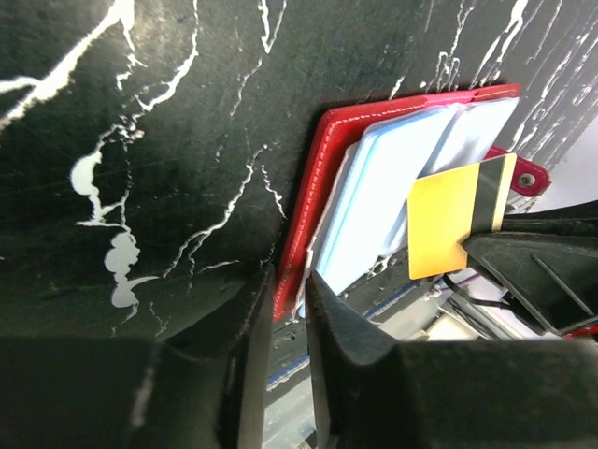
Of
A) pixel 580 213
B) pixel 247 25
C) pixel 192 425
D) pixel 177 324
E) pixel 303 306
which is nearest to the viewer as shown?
pixel 192 425

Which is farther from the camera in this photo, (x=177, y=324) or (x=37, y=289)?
(x=177, y=324)

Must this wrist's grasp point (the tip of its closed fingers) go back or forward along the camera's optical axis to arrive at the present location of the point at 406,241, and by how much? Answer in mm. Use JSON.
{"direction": "forward", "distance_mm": 82}

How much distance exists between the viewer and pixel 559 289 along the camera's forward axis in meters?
0.21

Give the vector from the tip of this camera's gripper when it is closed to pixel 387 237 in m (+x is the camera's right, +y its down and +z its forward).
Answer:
(0.052, -0.014, 0.045)

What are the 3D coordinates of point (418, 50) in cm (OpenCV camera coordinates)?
(4.2, -5.9, 12.2)

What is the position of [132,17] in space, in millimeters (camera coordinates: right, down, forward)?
(-27, -35, 60)

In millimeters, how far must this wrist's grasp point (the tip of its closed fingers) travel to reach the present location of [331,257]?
19

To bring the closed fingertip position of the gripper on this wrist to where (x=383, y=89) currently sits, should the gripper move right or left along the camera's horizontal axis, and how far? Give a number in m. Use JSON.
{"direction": "right", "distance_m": 0.033}

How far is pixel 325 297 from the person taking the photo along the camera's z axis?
106mm

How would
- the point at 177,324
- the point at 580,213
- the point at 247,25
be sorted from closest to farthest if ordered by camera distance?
the point at 247,25
the point at 177,324
the point at 580,213

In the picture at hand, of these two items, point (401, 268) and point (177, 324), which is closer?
point (177, 324)

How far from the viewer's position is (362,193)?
5.24 inches

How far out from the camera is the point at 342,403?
0.06m

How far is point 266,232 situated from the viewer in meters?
0.13

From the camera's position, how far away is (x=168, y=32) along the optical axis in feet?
0.22

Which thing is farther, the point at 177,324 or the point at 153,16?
the point at 177,324

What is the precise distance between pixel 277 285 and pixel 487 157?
15.8cm

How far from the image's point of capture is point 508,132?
0.27m

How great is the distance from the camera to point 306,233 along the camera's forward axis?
0.447 ft

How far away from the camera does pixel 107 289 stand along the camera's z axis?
0.10 m

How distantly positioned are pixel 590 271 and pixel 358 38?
0.636 ft

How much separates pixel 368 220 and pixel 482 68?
0.291 ft

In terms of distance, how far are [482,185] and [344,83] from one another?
0.382 ft

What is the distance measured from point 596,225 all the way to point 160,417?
24.9 centimetres

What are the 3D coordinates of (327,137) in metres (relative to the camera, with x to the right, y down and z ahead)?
(0.010, -0.026, 0.109)
